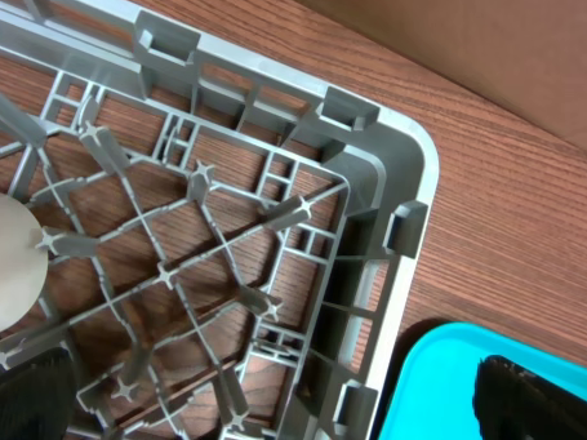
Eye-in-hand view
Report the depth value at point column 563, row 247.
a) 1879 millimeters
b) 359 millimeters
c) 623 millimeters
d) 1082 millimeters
b) 359 millimeters
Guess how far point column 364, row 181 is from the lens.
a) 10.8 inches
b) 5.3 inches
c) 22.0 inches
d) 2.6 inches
a) 10.8 inches
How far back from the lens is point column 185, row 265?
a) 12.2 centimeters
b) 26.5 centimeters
b) 26.5 centimeters
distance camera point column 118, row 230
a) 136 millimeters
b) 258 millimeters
b) 258 millimeters
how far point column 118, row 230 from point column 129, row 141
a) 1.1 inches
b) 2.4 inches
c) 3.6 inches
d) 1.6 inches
b) 2.4 inches
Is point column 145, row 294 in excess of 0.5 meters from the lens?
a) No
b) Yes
a) No
